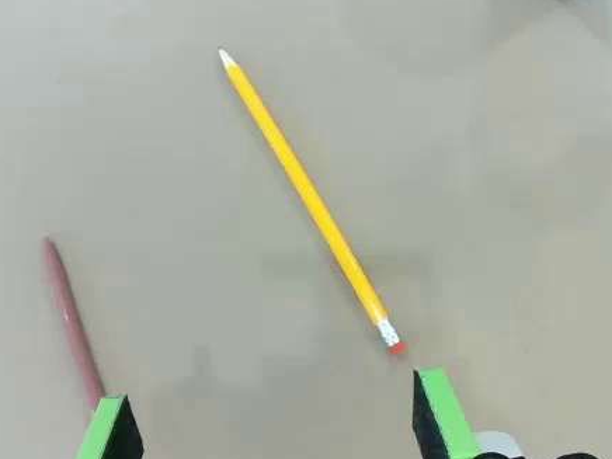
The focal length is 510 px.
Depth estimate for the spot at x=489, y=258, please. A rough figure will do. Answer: about 10 inches
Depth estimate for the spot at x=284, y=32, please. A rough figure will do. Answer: about 11 inches
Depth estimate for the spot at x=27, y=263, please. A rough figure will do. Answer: about 10 inches
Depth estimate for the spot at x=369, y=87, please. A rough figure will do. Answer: about 10 inches
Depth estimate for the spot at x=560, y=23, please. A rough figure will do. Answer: about 10 inches
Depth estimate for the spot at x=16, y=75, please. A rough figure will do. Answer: about 11 inches
